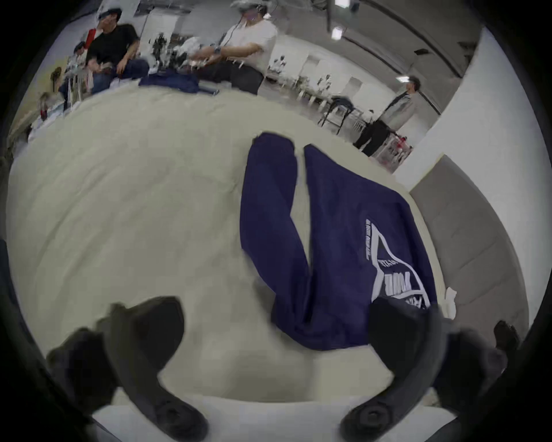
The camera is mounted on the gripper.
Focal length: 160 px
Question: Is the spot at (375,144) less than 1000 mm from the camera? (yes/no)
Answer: no

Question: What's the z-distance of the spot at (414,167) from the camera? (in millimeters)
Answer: 969 mm

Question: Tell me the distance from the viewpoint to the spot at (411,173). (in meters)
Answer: 0.992 m

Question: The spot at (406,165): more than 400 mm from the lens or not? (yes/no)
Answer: yes

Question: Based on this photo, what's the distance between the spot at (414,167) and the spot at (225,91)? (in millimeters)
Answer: 1413 mm

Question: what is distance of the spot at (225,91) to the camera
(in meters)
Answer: 0.523 m

